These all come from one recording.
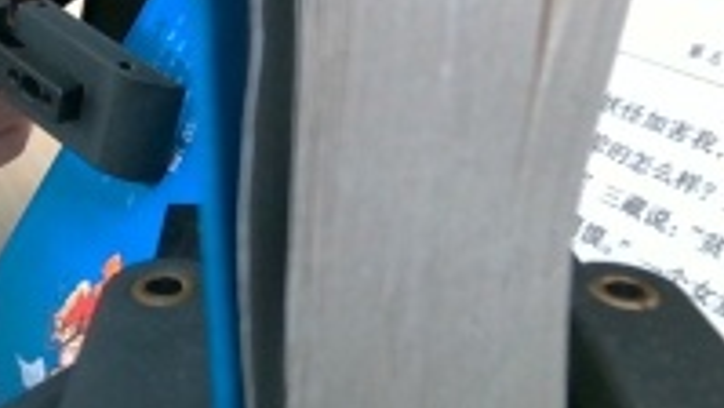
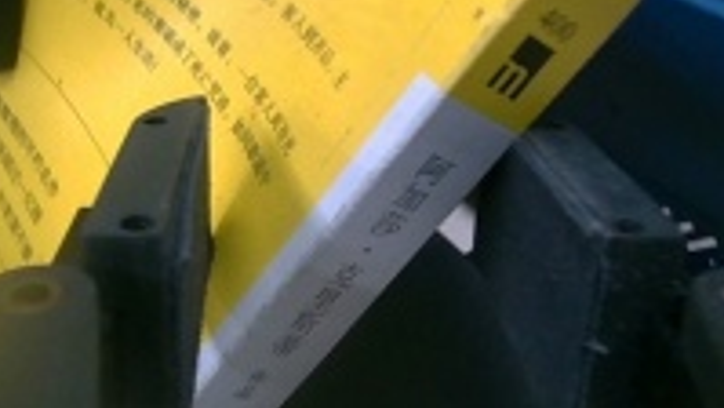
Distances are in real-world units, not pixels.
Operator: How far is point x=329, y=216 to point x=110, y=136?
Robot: They're about 45 mm apart.
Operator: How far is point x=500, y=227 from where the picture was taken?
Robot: Somewhere near 96 mm.
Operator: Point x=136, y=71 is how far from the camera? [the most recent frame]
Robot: Its depth is about 124 mm.
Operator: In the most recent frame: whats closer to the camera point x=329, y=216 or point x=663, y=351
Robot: The nearer one is point x=663, y=351.
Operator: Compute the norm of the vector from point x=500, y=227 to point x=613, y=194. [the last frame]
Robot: Roughly 17 mm in a straight line.
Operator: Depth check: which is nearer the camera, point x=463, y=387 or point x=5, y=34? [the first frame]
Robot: Point x=463, y=387 is nearer.
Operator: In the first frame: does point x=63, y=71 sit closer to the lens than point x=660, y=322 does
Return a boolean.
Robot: false
